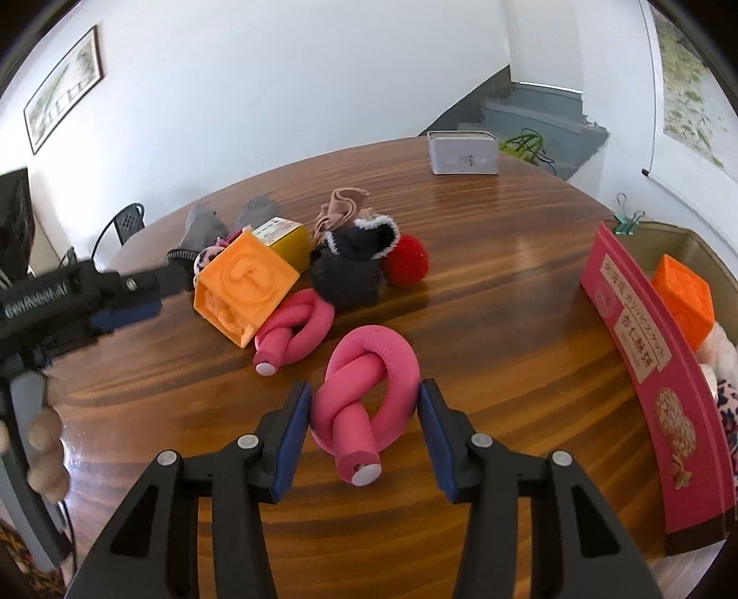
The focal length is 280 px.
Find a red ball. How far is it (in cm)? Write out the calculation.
Position in the image: (405, 260)
Edge pixels: (390, 285), (422, 244)
Span in pixels = √((422 − 390)² + (285 − 244)²) = 52 px
Physical span ≈ 3.9 cm
Distance from the camera = focal length × physical span ÷ span in pixels = 280 × 3.9 ÷ 52 = 21.0 cm
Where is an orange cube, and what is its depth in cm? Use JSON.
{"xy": [245, 286], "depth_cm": 17.2}
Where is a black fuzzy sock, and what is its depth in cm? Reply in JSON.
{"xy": [350, 267], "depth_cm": 17.2}
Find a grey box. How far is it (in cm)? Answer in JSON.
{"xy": [463, 151], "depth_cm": 34.9}
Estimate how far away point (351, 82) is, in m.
1.240
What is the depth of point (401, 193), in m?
0.349
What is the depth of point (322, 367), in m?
0.178
